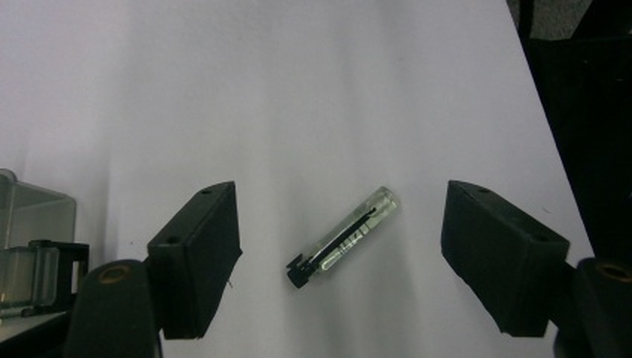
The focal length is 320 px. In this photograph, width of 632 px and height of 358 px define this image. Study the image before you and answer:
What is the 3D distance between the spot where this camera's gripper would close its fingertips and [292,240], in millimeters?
33

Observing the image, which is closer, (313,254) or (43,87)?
(313,254)

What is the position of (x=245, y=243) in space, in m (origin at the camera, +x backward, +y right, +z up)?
(-0.136, -0.030, -0.027)

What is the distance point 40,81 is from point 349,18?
0.555 ft

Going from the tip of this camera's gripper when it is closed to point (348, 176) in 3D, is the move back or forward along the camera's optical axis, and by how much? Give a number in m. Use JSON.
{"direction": "forward", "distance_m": 0.025}

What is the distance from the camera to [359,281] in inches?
4.98

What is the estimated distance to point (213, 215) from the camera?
0.265 ft

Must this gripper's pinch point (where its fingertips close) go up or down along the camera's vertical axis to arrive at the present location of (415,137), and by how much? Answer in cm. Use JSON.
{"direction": "up", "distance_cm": 2.5}

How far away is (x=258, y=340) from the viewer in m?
0.125

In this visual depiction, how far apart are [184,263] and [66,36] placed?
0.189 m

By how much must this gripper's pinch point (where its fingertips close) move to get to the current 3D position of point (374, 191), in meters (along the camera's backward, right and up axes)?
(-0.022, 0.015, 0.002)

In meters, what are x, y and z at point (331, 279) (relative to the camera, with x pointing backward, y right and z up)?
(-0.128, 0.006, -0.040)

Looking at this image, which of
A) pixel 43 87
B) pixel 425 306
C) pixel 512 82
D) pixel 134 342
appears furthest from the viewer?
pixel 43 87

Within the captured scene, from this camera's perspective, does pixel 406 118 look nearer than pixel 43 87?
Yes

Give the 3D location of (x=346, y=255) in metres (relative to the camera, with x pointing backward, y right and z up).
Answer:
(-0.130, 0.012, -0.031)

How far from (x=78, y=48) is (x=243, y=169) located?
12.5 cm

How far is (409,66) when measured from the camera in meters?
0.150

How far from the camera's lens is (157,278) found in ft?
0.221

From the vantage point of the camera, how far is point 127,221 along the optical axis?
0.146 metres

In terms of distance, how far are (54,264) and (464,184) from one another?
14.8cm

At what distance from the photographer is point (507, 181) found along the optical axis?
131 mm

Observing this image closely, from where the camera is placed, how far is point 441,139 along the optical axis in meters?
0.139

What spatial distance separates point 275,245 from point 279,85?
75mm

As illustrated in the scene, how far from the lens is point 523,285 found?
2.68 inches

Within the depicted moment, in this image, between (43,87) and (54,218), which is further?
(43,87)

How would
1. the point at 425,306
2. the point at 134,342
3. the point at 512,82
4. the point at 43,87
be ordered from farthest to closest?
the point at 43,87 > the point at 512,82 > the point at 425,306 > the point at 134,342

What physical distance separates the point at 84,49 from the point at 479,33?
20.6 cm
